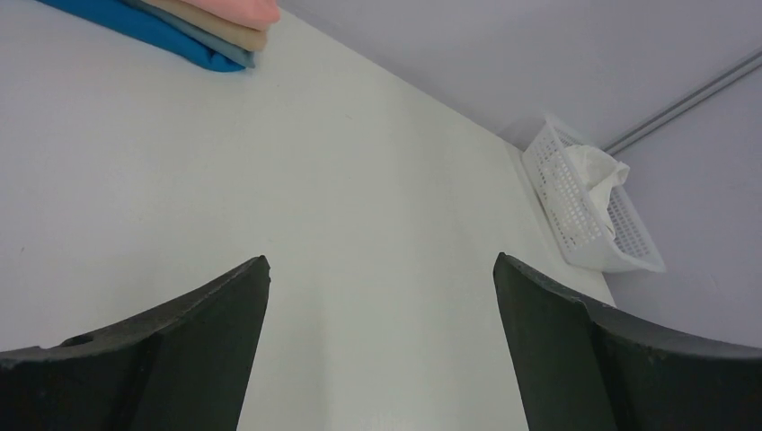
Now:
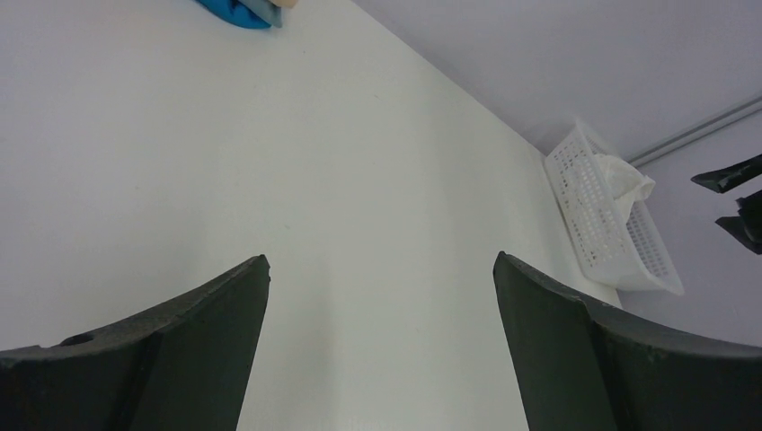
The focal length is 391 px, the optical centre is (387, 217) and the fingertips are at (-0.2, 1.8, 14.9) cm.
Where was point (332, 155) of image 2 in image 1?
[310, 174]
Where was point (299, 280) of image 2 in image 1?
[291, 287]
